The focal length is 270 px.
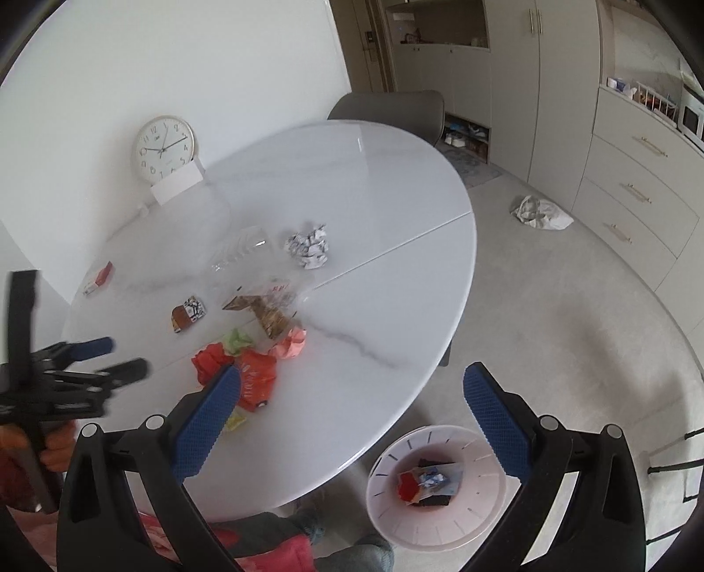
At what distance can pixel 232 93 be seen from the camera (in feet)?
2.227

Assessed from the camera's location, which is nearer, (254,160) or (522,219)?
(254,160)

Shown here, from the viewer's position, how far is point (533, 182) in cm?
147.5

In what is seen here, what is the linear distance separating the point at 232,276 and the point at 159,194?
0.625 metres

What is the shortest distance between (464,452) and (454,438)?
0.071m

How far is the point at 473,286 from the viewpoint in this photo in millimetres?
1189

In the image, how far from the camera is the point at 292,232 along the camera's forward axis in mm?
464

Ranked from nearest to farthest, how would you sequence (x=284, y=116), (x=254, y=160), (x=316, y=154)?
(x=316, y=154), (x=254, y=160), (x=284, y=116)

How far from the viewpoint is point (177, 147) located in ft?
2.239

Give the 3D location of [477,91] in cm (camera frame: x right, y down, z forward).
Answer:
(91.7, -145.0, 140.2)

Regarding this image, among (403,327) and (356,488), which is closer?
(403,327)

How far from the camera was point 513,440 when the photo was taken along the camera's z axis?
0.206ft

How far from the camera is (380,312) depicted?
0.331m

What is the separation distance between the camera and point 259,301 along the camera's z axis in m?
0.331

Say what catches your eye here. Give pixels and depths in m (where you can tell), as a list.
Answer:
- clock [164,149]: 0.662 m
- red-and-white box [99,277]
- white trash bin [440,484]: 0.485 m
- white bag [541,213]: 1.290 m
- grey chair [396,109]: 0.745 m

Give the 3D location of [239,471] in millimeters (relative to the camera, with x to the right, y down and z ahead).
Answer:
(-127, 204, 235)

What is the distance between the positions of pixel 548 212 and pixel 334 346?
5.438ft

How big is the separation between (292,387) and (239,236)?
33.3 cm
